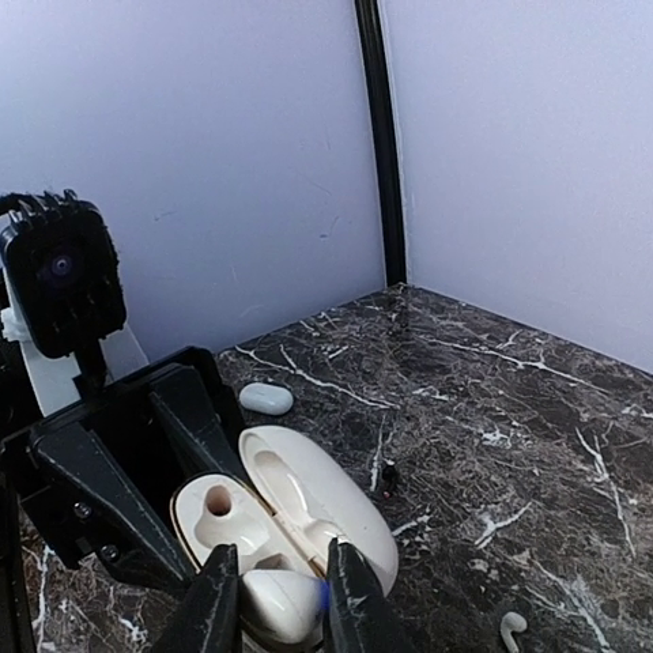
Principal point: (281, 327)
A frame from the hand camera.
Report the vector from the camera to the earbud as three numbers in centimetres, with axes x right, y down, z forward. Answer: (0.1, 5.0, 7.6)
